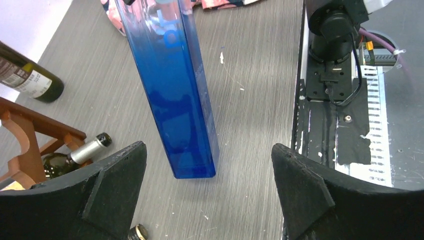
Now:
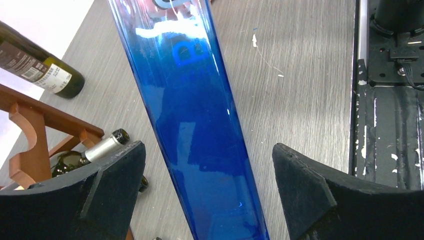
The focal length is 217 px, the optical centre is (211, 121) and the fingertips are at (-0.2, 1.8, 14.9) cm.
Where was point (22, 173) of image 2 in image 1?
[22, 173]
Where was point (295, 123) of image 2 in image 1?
[252, 129]
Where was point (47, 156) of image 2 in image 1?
[40, 158]
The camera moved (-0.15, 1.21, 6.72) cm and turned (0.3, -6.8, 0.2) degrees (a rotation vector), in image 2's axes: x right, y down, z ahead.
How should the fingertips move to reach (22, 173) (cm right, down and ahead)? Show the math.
In image 1: (22, 173)
Lens distortion: small
Corrected for the turn = (22, 173) rotated by (-0.3, 6.8, -0.2) degrees = (63, 170)
Parallax in x = 63 − 22 = 41 px
Pixels from centre = 63 − 211 = -148 px
Depth = (focal length × move right − pixels from centre × move ahead) ÷ parallax = (217 × (-0.15) − (-148) × 6.72) ÷ 41 = (-32.55 − (-994.56)) ÷ 41 = 962.01 ÷ 41 = 23.5 cm
Right of the camera ≈ -20.8 cm
Down from the camera ≈ 5.7 cm
From the fingertips = (right, down, depth) − fingertips = (-20.8, 5.7, 23.5) − (-0.2, 1.8, 14.9) = (-20.6, 3.9, 8.6) cm
Between the fingers? no
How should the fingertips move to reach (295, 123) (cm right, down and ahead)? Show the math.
In image 1: (252, 129)
Lens distortion: small
Corrected for the turn = (252, 129) rotated by (-0.3, 6.8, -0.2) degrees = (279, 130)
Parallax in x = 279 − 295 = -16 px
Pixels from centre = 279 − 211 = 68 px
Depth = (focal length × move right − pixels from centre × move ahead) ÷ parallax = (217 × (-0.15) − 68 × 6.72) ÷ (-16) = (-32.55 − 456.96) ÷ (-16) = -489.51 ÷ (-16) = 30.6 cm
Right of the camera = (x − centre x) × depth ÷ focal length = (295 − 211) × 30.6 ÷ 217 = 11.8 cm
Down from the camera = (y − centre y) × depth ÷ focal length = (123 − 121) × 30.6 ÷ 217 = 0.3 cm
From the fingertips = (right, down, depth) − fingertips = (11.8, 0.3, 30.6) − (-0.2, 1.8, 14.9) = (12.0, -1.5, 15.7) cm
Between the fingers? no
